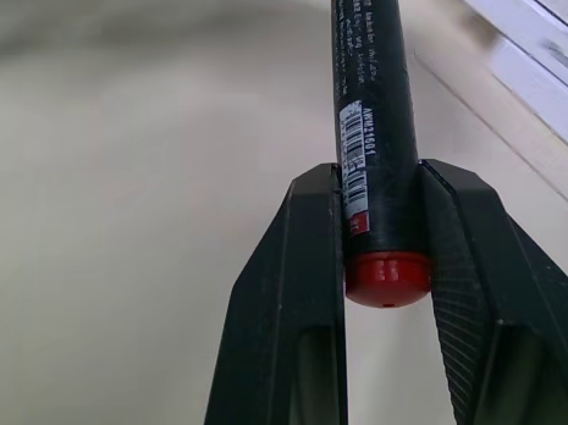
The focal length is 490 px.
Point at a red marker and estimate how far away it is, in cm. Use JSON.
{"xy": [389, 263], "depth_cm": 7.9}
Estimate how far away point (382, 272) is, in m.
0.079
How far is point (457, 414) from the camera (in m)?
0.072
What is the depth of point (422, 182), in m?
0.091
